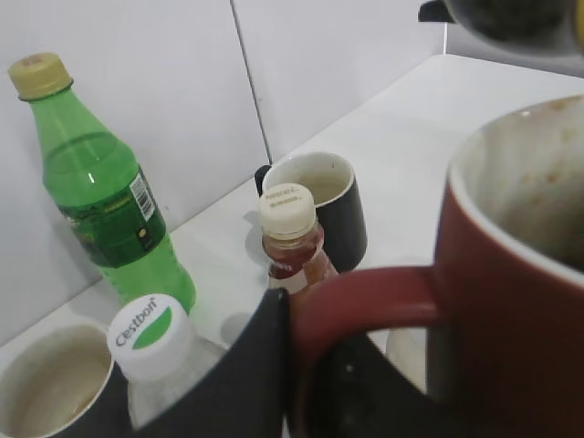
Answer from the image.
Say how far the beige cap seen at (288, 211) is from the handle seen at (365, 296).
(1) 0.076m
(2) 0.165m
2
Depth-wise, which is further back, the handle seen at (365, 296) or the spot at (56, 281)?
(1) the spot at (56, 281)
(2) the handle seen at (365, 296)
1
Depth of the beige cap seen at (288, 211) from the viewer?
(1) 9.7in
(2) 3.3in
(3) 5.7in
1
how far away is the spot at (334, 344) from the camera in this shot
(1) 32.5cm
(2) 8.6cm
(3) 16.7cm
2
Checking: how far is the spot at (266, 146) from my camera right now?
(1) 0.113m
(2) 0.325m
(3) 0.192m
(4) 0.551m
4
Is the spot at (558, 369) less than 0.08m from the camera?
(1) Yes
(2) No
1
